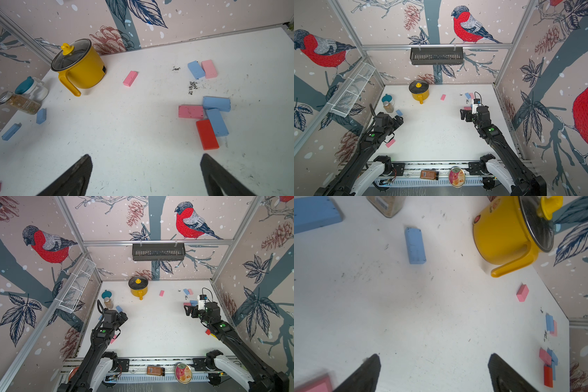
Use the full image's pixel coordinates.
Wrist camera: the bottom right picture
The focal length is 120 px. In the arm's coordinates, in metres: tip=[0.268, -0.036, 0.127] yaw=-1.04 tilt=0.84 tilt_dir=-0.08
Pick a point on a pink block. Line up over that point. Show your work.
Pink block: pixel (309, 389)
Spot straight below the gripper: (395, 337)
Gap right in the picture ≈ -0.092 m
Gap up in the picture ≈ -0.041 m
Picture right, in the arm's axes = (cos(yaw), sin(yaw)) = (cos(-1.04), sin(-1.04)) = (0.506, -0.862)
Picture up, in the arm's axes = (-sin(yaw), cos(yaw)) = (0.862, 0.506)
Move = gap right · picture right + gap up · picture up = -0.092 · (0.506, -0.862) + (-0.041) · (0.862, 0.506) = (-0.082, 0.059) m
New position = tip + move = (0.268, -0.036) + (-0.082, 0.059) = (0.186, 0.023) m
Distance to move = √((-0.082)² + 0.059²) = 0.101 m
Lined up already (within 0.02 m)? 0.101 ≥ 0.02, so no
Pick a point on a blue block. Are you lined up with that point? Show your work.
Blue block: pixel (416, 245)
Spot straight below the gripper: (395, 337)
Gap right in the picture ≈ 0.024 m
Gap up in the picture ≈ 0.151 m
Picture right, in the arm's axes = (cos(yaw), sin(yaw)) = (cos(-1.04), sin(-1.04)) = (0.506, -0.862)
Picture up, in the arm's axes = (-sin(yaw), cos(yaw)) = (0.862, 0.506)
Move = gap right · picture right + gap up · picture up = 0.024 · (0.506, -0.862) + 0.151 · (0.862, 0.506) = (0.142, 0.056) m
New position = tip + move = (0.268, -0.036) + (0.142, 0.056) = (0.410, 0.020) m
Distance to move = √(0.142² + 0.056²) = 0.153 m
Lined up (within 0.02 m)? 0.153 ≥ 0.02, so no
